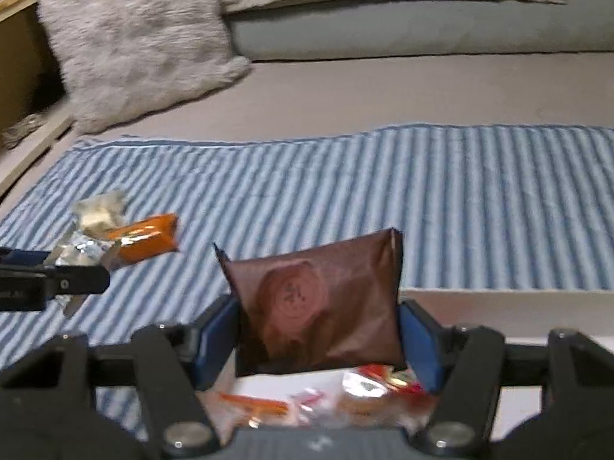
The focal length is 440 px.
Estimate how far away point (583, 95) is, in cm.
61.8
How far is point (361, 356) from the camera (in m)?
0.12
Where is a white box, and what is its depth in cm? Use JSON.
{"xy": [558, 312], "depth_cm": 31.6}
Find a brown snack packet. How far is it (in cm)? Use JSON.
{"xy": [320, 301], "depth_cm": 12.9}
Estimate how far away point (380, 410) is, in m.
0.28
